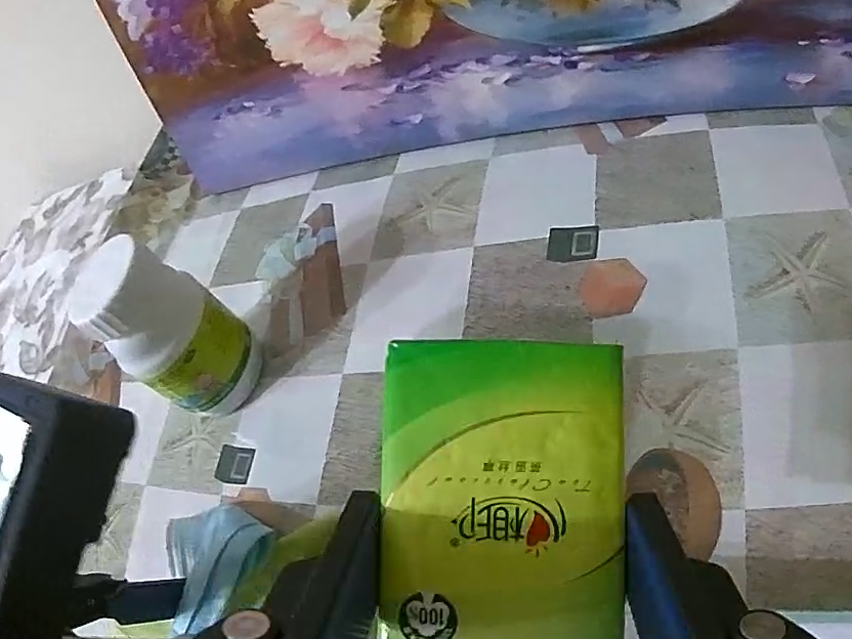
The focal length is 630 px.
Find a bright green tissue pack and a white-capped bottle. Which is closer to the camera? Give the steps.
Bright green tissue pack: pixel (504, 564), depth ≈ 10.9 cm
White-capped bottle: pixel (168, 333), depth ≈ 26.7 cm
Compare the depths: 10.9 < 26.7
Closer to the camera: bright green tissue pack
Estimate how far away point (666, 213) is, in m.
0.291
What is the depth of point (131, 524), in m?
0.306
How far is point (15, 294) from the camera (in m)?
0.497
